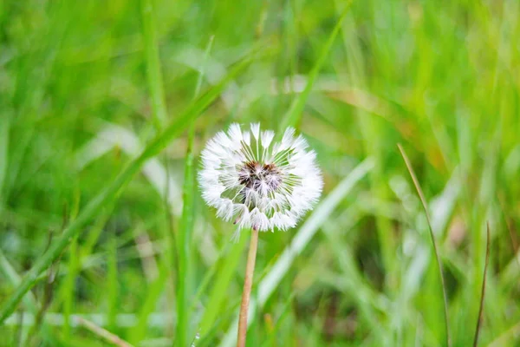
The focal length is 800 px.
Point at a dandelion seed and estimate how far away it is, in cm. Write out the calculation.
Position in the image: (259, 178)
Opposite edges: (202, 165), (321, 191)
Apparent size = √((321 - 202)² + (191 - 165)²) = 122 px
Physical size ≈ 4.0 cm
Depth = focal length × physical size / apparent size = 800 × 4.0 / 122 = 26.2 cm
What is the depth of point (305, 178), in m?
0.27
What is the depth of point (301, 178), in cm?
26.7
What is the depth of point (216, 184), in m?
0.26
